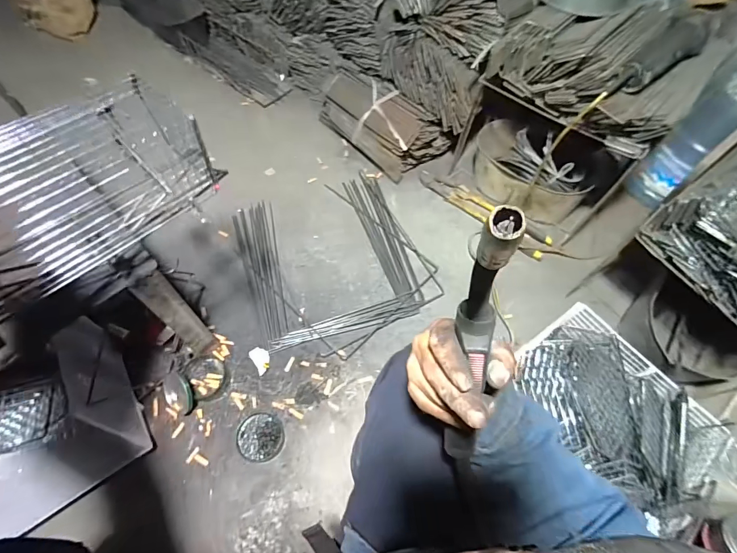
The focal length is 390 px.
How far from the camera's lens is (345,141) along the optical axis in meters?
1.25

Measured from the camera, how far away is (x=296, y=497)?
783 mm

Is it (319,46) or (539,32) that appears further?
(319,46)

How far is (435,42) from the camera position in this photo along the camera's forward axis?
0.97m

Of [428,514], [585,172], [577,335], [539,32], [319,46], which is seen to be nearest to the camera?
[428,514]

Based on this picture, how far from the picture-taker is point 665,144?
1033 millimetres

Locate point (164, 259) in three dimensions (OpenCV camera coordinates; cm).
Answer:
(-53.8, -4.6, 101.1)

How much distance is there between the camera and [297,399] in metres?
0.87

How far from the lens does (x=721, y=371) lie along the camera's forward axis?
34.67 inches

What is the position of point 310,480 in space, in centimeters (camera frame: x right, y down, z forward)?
(-12.0, 41.9, 80.0)

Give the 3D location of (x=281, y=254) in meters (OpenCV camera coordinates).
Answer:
(-0.241, -0.061, 1.067)

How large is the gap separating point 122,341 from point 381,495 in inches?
28.61

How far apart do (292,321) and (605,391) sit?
665 millimetres

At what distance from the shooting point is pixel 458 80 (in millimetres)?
1006

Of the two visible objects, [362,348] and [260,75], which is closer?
[362,348]

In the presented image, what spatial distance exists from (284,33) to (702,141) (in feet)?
3.99

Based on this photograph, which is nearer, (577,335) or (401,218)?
(577,335)

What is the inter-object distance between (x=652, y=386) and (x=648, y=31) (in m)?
0.69

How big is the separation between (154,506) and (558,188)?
1.15 meters

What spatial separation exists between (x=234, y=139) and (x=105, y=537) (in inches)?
42.04

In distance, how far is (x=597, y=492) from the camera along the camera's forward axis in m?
0.36

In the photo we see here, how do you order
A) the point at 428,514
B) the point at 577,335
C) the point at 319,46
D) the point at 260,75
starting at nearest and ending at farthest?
the point at 428,514, the point at 577,335, the point at 319,46, the point at 260,75

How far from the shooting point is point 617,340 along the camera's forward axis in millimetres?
708
